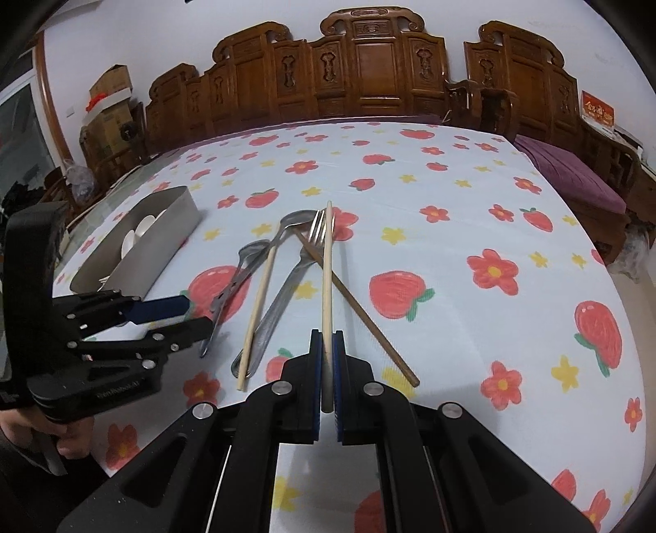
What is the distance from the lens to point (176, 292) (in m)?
0.24

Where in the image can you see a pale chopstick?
[327,279]

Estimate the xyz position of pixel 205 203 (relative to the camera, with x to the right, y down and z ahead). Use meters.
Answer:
(-0.199, -0.120, 0.370)

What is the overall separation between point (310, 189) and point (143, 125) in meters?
2.16

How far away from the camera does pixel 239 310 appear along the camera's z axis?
20.9 cm

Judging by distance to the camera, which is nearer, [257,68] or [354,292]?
[354,292]

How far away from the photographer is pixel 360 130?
1.714 feet

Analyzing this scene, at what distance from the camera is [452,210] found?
265 mm

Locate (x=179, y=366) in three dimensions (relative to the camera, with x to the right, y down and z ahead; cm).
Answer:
(-12.3, 7.5, 17.6)

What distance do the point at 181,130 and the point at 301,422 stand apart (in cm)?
198.0

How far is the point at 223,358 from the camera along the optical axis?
17.8 cm

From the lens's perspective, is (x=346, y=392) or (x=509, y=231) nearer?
(x=346, y=392)

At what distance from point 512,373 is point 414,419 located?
13.0 centimetres

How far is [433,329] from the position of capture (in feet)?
0.56

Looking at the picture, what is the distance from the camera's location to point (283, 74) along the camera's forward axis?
3.373 ft

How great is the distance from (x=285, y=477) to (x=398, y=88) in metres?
1.37

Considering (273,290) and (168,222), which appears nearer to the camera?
(273,290)

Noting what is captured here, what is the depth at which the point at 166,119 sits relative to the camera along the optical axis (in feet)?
4.35
